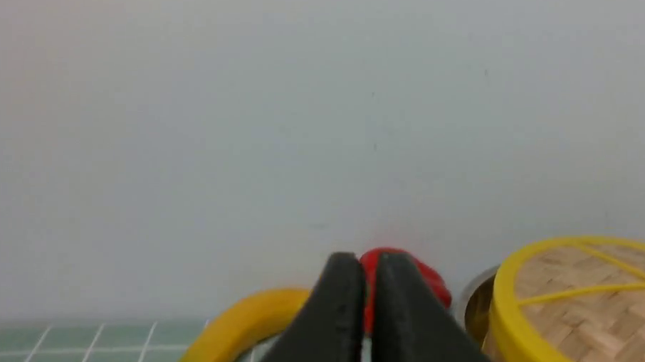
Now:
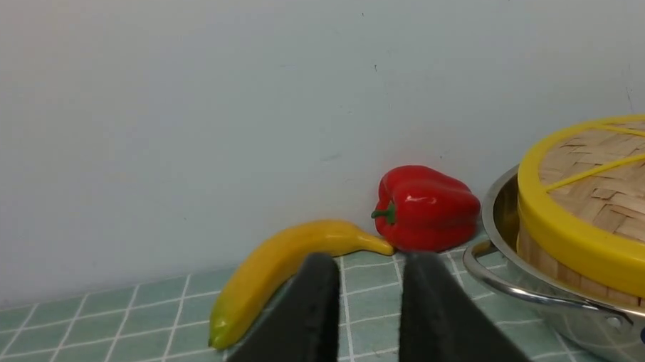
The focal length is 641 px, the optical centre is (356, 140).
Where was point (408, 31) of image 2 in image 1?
[408, 122]
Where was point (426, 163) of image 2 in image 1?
[404, 248]
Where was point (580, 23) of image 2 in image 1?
[569, 140]
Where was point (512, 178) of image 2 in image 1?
[487, 281]
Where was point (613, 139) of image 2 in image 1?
[586, 263]
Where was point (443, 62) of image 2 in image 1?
[436, 155]
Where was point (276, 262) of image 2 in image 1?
[244, 327]
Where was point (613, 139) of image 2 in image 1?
[587, 263]
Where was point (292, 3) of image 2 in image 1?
[303, 80]
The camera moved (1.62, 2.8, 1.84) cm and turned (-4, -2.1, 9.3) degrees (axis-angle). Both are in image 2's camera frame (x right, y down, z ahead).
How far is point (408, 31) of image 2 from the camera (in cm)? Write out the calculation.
Same point in image 1: (408, 122)
Lens distortion: small
Without the rotation = (408, 122) rotated by (4, 2.1, -9.3) degrees = (425, 67)
Parallax in y = 67 - 31 = 36 px
Pixels from centre = 67 - 140 = -73 px
Depth = (focal length · move down - pixels from centre · move ahead) / parallax = (641 · 2.8 - (-73) · 1.84) / 36 = (1794.8 - (-134.32)) / 36 = 1929.12 / 36 = 53.6 cm
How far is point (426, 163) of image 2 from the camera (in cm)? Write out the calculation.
Same point in image 1: (404, 248)
Lens distortion: small
Without the rotation = (404, 248) rotated by (4, 2.1, -9.3) degrees = (440, 192)
Parallax in y = 192 - 163 = 29 px
Pixels from centre = 192 - 140 = 52 px
Depth = (focal length · move down - pixels from centre · move ahead) / parallax = (641 · 2.8 - 52 · 1.84) / 29 = (1794.8 - 95.68) / 29 = 1699.12 / 29 = 58.6 cm
